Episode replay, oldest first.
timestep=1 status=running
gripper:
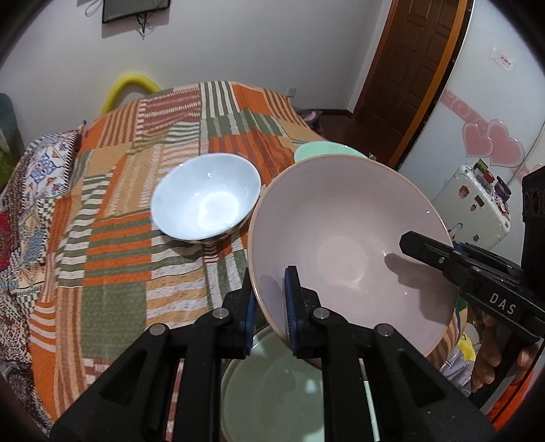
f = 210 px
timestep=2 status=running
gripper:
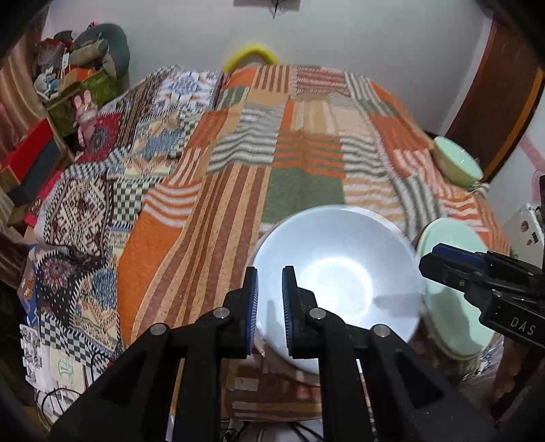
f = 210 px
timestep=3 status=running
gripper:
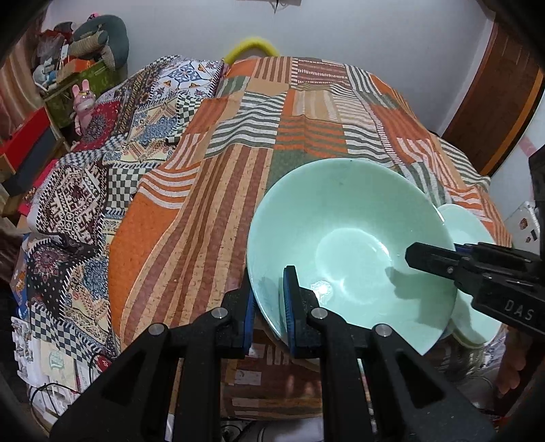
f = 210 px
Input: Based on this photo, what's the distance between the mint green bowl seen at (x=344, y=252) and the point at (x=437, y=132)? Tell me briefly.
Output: approx 2714 millimeters
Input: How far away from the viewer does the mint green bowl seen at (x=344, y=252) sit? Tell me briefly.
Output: It's roughly 161 millimeters from the lens.
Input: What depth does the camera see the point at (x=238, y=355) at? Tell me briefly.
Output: Somewhere near 66 millimeters.
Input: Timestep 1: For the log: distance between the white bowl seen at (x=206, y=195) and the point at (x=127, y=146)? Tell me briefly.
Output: The distance is about 346 millimeters.
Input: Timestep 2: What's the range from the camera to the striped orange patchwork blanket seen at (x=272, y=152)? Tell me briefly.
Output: The striped orange patchwork blanket seen at (x=272, y=152) sits about 324 millimeters away.
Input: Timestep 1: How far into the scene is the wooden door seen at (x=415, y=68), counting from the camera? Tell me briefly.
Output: The camera is 1154 millimeters from the wooden door seen at (x=415, y=68).
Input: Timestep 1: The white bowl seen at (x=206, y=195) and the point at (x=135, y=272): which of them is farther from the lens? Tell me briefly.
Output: That's the white bowl seen at (x=206, y=195).
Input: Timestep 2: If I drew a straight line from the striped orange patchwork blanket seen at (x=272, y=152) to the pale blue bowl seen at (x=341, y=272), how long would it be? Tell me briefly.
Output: Looks like 223 millimeters.
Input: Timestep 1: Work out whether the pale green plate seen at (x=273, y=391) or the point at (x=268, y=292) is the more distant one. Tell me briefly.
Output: The farther one is the pale green plate seen at (x=273, y=391).
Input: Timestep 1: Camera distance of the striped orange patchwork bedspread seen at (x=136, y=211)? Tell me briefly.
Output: Approximately 274 millimeters.
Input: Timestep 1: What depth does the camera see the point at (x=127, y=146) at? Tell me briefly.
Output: That's 425 millimeters.
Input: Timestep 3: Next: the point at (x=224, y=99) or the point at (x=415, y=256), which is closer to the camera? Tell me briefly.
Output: The point at (x=415, y=256), it seems.
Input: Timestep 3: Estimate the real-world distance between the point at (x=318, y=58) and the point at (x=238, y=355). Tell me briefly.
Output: I'd say 1668 millimeters.
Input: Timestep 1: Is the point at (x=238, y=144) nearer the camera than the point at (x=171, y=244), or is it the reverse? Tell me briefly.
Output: Should be the point at (x=171, y=244).
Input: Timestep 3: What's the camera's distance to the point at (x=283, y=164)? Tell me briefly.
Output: About 268 millimeters.
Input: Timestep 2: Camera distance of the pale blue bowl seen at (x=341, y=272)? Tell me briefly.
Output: Its depth is about 174 millimeters.
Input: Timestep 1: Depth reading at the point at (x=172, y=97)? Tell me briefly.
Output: Roughly 516 millimeters.
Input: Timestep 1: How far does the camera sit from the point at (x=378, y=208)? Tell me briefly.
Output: About 168 millimeters from the camera.
